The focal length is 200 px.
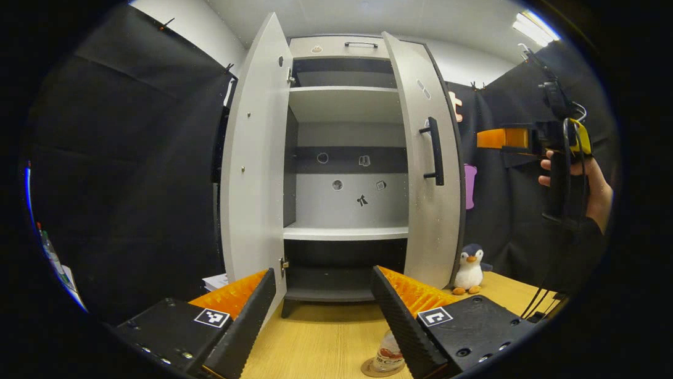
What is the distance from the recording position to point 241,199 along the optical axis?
23.7 cm

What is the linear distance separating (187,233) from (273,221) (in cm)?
71.2

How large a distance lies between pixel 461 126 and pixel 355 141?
77.6cm

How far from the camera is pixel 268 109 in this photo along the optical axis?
329mm

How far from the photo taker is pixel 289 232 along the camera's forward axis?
1.516 feet

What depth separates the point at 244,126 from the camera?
9.30 inches

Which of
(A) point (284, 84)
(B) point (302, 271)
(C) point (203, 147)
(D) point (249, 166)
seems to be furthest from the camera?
(C) point (203, 147)

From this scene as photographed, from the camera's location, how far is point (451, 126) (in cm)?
42.5

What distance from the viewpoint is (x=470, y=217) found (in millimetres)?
912

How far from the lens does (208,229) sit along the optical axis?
0.89m

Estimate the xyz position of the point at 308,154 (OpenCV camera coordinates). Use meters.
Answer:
(-0.101, -0.147, 0.702)

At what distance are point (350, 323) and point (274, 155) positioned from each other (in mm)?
559

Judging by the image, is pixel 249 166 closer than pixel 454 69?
Yes

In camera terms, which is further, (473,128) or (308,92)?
(473,128)

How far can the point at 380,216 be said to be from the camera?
70.9cm

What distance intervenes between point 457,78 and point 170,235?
8.877 ft

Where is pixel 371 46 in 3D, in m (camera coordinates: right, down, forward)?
(0.127, -0.531, 0.482)

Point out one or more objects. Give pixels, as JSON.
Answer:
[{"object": "small clear bottle", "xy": [388, 353]}]
